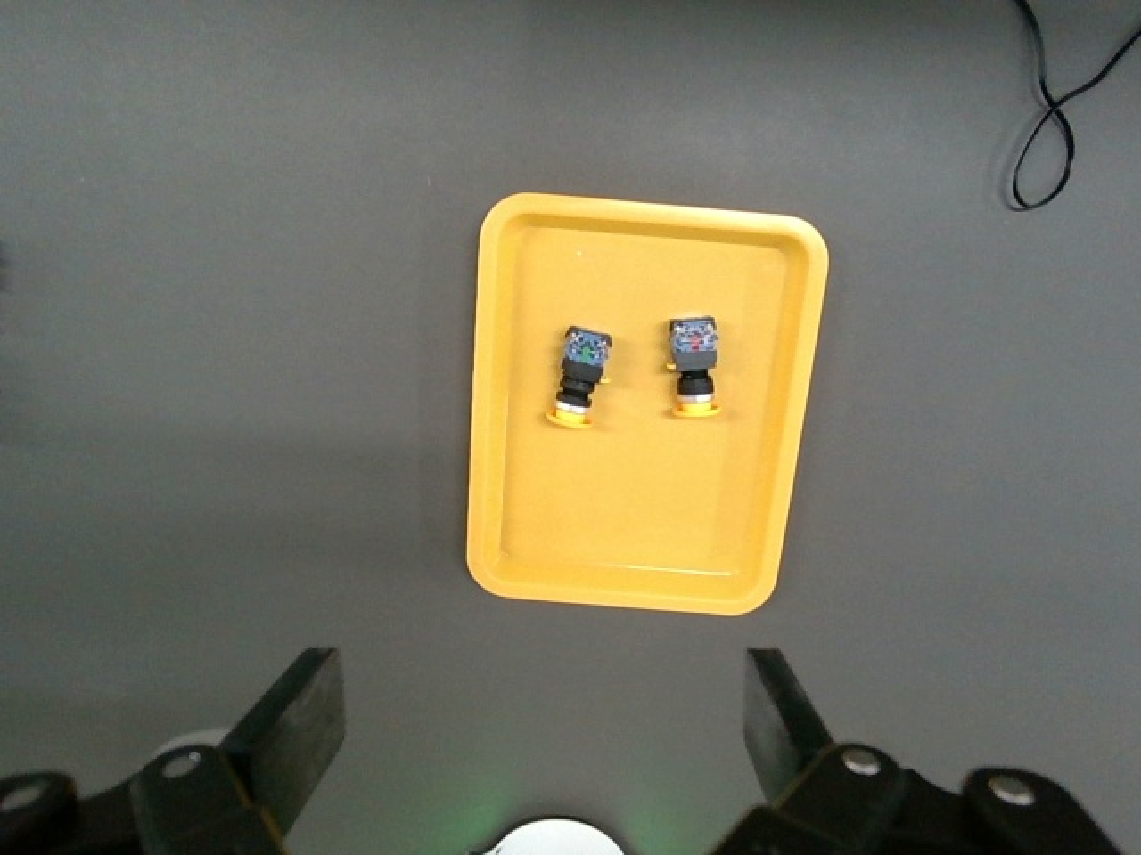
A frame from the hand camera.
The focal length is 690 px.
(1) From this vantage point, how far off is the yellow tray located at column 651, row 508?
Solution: 60.4 centimeters
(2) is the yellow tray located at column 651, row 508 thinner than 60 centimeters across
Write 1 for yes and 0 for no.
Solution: 1
